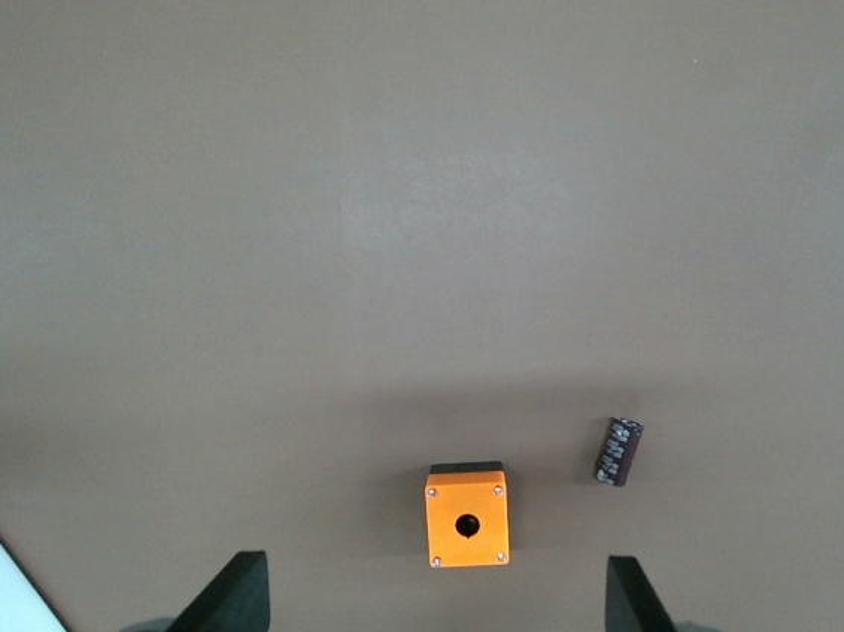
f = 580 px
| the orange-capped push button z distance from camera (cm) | 50.9 |
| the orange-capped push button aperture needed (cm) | 7.0 |
